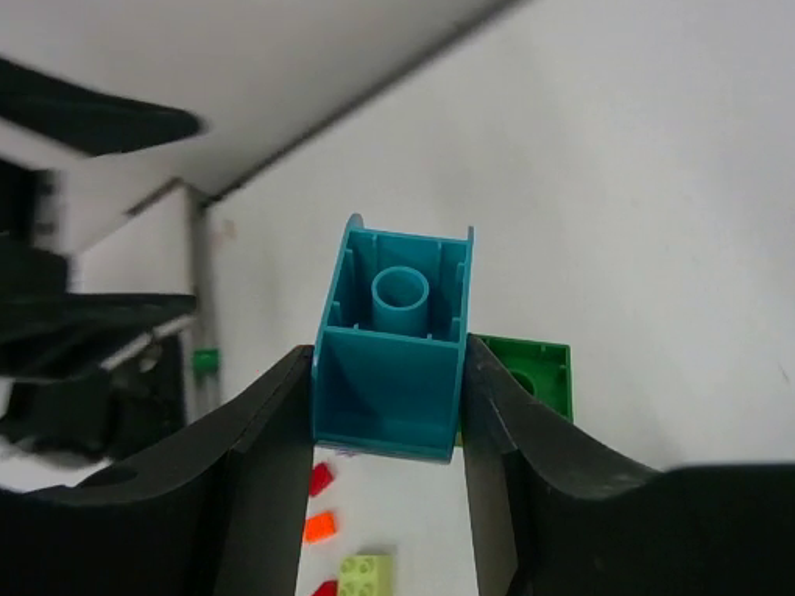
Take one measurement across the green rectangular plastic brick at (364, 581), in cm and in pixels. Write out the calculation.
True size: about 3.7 cm
Edges: (339, 581), (392, 581)
Apparent size = 392 - 339 = 53 px
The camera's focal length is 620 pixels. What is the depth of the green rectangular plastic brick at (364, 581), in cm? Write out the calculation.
Distance from the camera = focal length * true size / apparent size = 620 * 3.7 / 53 = 43.3 cm
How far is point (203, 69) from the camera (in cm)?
64.7
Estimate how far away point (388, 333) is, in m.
0.143
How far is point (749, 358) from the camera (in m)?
0.374
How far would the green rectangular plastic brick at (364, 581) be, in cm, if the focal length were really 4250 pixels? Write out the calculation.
Distance from the camera = focal length * true size / apparent size = 4250 * 3.7 / 53 = 296.7 cm
